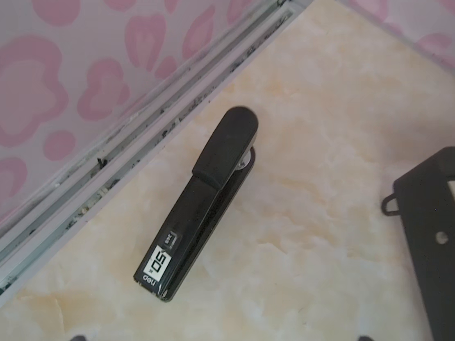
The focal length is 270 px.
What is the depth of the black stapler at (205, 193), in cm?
18.6
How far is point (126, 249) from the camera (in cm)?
23.0
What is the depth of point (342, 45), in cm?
32.3
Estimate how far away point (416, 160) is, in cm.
27.5
